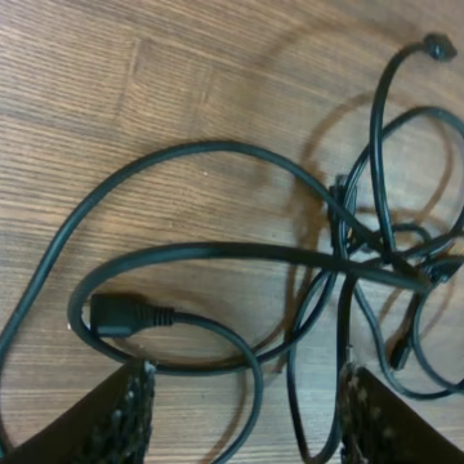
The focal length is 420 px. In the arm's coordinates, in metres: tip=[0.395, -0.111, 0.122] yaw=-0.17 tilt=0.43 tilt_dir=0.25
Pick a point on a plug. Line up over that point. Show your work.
Plug: at (124, 313)
Spot straight below the gripper: (148, 229)
Error right in the image ≈ -0.017 m
Error up in the image ≈ -0.037 m
Image right, in the arm's axes = (cos(yaw), sin(yaw)) = (cos(-0.17), sin(-0.17)) = (0.986, -0.169)
Image up, in the arm's axes = (-sin(yaw), cos(yaw)) = (0.169, 0.986)
Move = error right × image right + error up × image up = -0.017 × (0.986, -0.169) + (-0.037) × (0.169, 0.986) = (-0.023, -0.034) m
New position = tip + move = (0.395, -0.111) + (-0.023, -0.034) = (0.372, -0.145) m
Length of the move = √((-0.023)² + (-0.034)²) = 0.041 m
Lined up before moving (within 0.02 m)? 0.041 ≥ 0.02, so no
